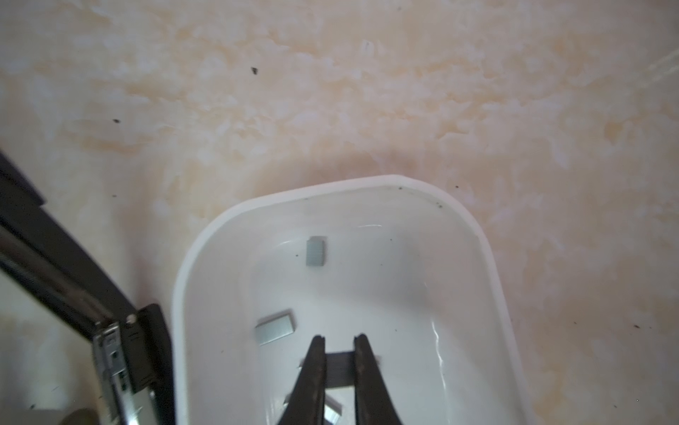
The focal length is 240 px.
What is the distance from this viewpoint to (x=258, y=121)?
20.4 centimetres

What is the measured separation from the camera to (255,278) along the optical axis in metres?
0.180

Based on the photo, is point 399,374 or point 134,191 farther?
point 134,191

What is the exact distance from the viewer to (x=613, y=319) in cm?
17.9

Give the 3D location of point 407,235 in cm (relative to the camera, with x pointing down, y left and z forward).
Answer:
(1.7, -5.4, 18.3)

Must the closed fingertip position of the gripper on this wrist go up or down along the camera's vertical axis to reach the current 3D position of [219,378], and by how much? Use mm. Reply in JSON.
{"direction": "down", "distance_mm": 37}

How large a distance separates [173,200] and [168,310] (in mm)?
79

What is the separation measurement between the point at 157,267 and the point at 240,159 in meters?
0.102

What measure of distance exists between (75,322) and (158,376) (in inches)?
2.30

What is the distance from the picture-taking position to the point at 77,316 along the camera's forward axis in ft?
0.466

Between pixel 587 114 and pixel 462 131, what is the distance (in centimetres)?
11.3

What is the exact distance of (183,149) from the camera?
0.655 feet

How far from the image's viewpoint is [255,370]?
0.170 meters

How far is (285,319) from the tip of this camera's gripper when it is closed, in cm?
8.8

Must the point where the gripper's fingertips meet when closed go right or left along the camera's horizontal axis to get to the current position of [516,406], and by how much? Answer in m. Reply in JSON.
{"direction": "right", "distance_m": 0.087}

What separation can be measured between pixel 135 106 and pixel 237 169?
107mm

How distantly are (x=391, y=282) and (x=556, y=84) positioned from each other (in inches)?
8.70

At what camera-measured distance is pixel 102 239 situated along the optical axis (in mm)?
188

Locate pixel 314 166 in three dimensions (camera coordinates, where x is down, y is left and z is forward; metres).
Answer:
(-0.036, 0.020, 0.198)

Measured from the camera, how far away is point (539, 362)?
174 millimetres

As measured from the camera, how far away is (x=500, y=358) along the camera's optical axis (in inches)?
4.74

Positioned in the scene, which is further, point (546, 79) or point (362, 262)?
point (546, 79)

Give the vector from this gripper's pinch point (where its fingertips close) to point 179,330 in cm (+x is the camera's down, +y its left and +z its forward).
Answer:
(0.4, 7.6, 2.2)

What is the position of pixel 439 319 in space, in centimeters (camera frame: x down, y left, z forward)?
(7.3, -7.4, 17.4)

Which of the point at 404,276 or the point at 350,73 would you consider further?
the point at 350,73
